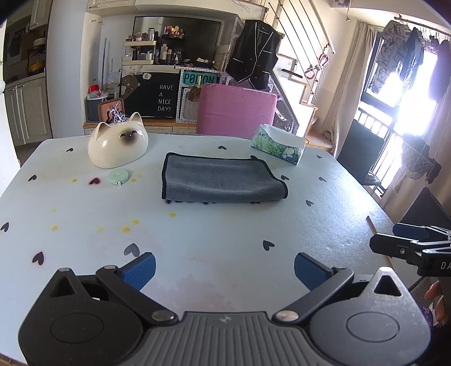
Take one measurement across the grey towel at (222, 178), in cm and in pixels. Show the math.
Real size ≈ 28.7 cm
Edge pixels: (162, 176), (282, 181)
Apparent size = √((282 − 162)² + (181 − 176)²) = 120 px
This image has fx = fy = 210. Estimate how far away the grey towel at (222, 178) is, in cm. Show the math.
Distance = focal length × real size ÷ apparent size = 210 × 28.7 ÷ 120 = 50.2 cm
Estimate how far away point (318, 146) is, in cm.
248.1
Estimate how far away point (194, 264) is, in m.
0.333
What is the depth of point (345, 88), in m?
2.230
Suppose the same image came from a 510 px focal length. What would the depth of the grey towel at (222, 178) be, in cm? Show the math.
Distance = focal length × real size ÷ apparent size = 510 × 28.7 ÷ 120 = 122.0 cm
